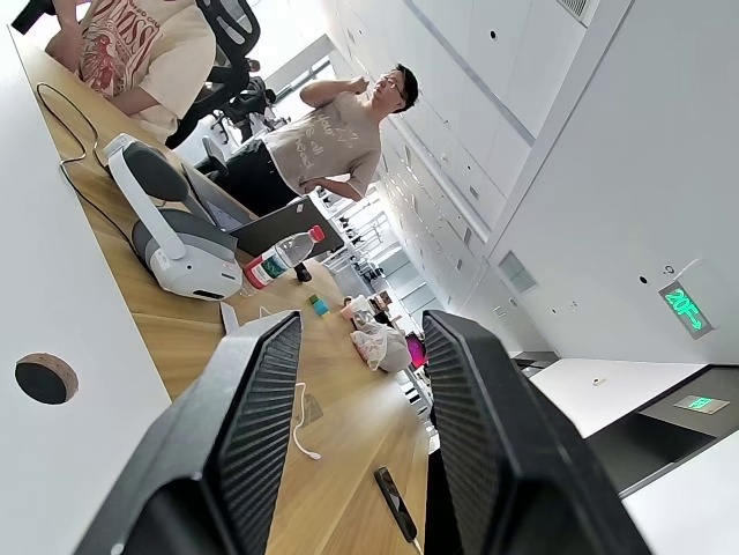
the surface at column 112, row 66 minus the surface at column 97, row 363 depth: 49.6 cm
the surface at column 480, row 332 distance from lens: 7.8 cm
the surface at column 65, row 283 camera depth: 36.2 cm
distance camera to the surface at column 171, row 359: 43.8 cm
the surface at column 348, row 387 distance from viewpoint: 101.8 cm
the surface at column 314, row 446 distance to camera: 62.7 cm
